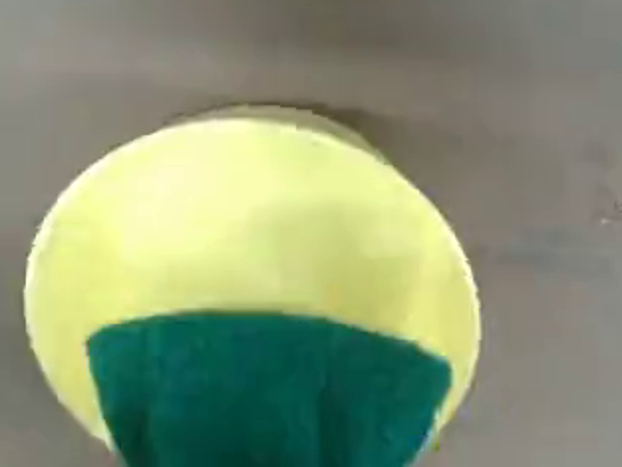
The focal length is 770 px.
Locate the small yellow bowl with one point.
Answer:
(255, 241)

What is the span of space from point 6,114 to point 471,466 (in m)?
0.200

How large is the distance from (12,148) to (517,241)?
0.507 ft

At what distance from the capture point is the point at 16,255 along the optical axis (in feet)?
0.809

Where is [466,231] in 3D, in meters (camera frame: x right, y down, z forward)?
(0.048, 0.000, 0.238)

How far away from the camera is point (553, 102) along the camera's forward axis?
0.714 feet

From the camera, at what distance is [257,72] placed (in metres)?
0.217

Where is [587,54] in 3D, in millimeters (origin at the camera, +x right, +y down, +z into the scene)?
(75, -48, 211)

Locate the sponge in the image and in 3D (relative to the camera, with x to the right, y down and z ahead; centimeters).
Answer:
(263, 434), at (-0.8, 3.2, 11.9)

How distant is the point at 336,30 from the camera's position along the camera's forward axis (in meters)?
0.211

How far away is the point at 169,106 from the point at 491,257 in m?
0.108

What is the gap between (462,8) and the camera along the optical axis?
8.15 inches

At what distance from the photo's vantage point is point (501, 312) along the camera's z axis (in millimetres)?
250

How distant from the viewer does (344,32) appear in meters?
0.211

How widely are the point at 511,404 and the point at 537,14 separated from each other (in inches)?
5.26

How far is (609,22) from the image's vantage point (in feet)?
0.680
